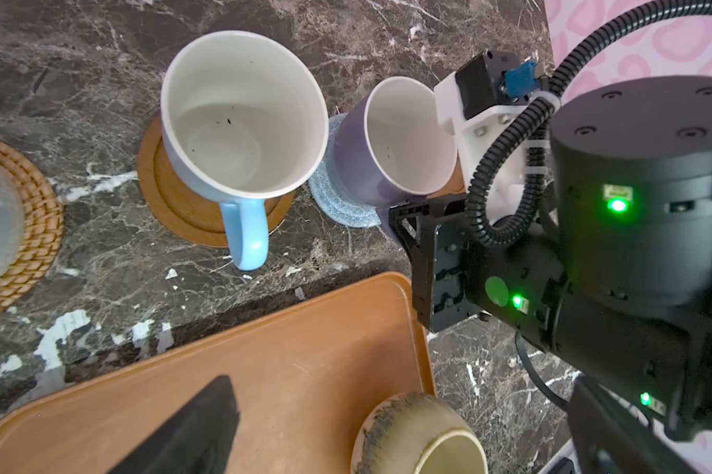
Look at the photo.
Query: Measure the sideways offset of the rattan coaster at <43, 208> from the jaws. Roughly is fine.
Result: 22cm to the left
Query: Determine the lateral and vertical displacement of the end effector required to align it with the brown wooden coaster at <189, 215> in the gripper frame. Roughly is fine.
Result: 15cm to the left, 4cm down
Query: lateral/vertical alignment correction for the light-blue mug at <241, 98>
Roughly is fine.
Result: 11cm to the left, 3cm up
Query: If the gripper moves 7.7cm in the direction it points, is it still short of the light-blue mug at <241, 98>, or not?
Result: yep
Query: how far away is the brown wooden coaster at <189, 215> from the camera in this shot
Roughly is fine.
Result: 25cm
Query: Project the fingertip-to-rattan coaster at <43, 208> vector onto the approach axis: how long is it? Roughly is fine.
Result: 12cm
